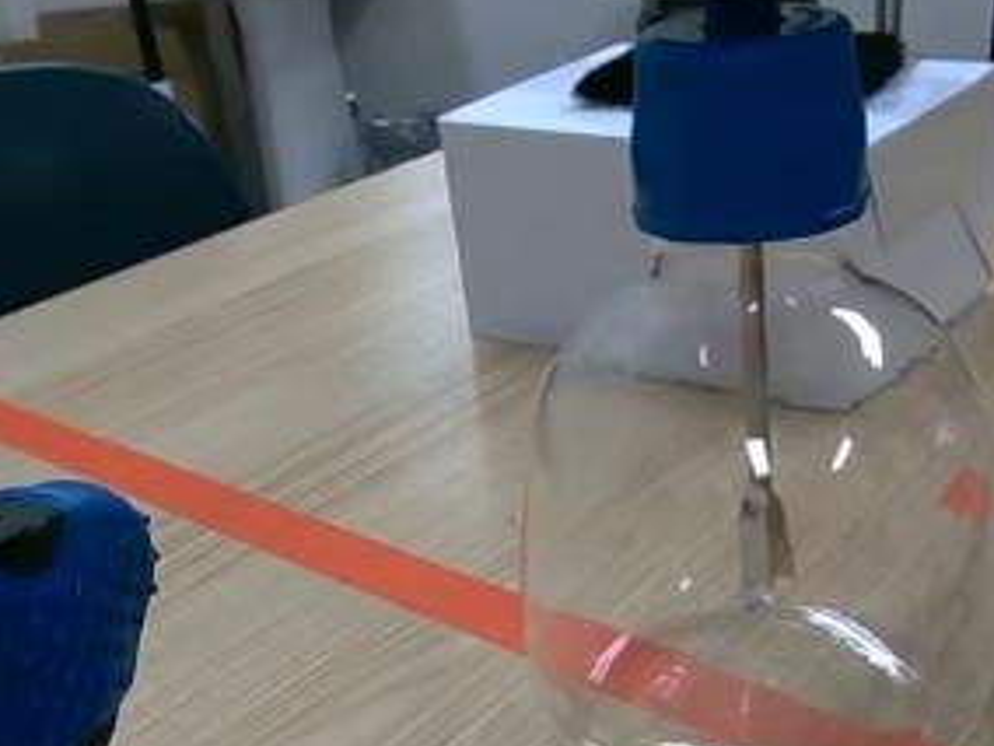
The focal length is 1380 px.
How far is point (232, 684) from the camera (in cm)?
32.0
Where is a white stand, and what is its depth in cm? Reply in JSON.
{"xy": [302, 120], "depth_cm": 241.1}
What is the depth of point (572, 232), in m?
0.444
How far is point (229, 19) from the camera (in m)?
2.372
